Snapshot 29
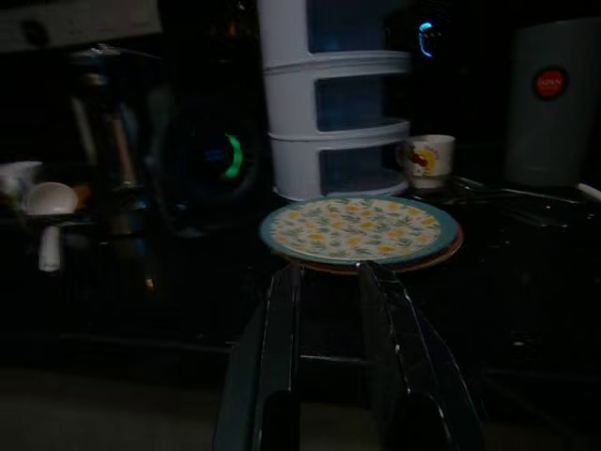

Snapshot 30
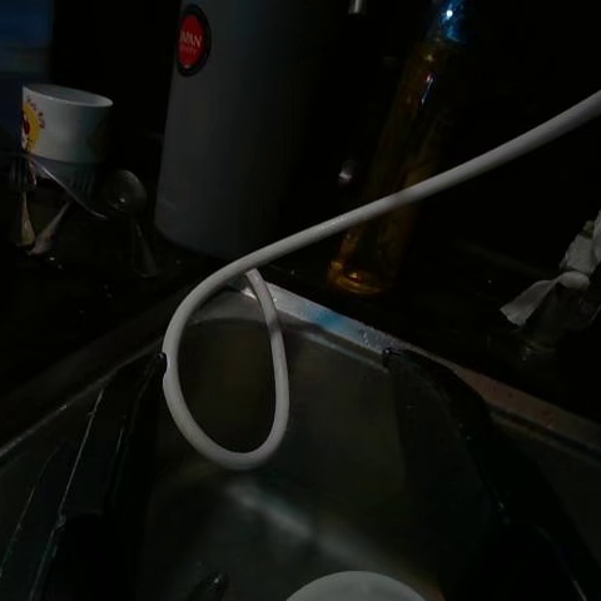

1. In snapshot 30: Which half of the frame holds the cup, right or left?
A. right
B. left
B. left
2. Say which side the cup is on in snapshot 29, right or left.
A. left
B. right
B. right
